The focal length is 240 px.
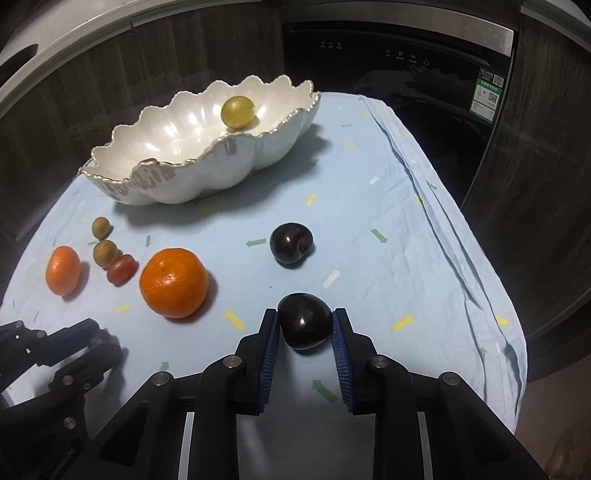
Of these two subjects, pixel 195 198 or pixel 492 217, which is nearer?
pixel 195 198

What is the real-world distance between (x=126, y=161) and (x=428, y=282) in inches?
14.32

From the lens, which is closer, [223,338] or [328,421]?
[328,421]

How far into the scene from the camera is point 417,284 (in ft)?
0.461

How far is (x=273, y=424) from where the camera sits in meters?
0.094

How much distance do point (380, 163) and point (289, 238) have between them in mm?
149

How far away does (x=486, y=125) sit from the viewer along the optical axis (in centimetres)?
26.4

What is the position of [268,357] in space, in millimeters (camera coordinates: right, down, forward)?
(-10, 42, 80)

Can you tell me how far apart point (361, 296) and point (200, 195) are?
0.164 meters

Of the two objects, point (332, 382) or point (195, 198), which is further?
point (195, 198)

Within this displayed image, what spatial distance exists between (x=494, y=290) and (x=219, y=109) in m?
0.409

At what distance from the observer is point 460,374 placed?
0.095 metres

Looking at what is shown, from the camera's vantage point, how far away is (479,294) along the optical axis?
0.124 metres

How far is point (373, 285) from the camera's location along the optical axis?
0.144 m

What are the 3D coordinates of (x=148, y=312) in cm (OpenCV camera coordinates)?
(-10.4, 5.0, 14.2)

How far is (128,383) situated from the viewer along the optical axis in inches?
4.18

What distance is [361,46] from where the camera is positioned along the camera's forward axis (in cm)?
37.0

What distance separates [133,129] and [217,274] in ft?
0.959

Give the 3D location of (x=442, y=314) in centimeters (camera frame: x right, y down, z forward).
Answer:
(8.9, 4.5, 12.3)

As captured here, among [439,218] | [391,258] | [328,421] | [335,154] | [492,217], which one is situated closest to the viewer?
[328,421]

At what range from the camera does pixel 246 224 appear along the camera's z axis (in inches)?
7.56

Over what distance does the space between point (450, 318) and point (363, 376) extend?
3.56 inches

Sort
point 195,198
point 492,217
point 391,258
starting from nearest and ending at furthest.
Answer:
point 391,258 → point 195,198 → point 492,217
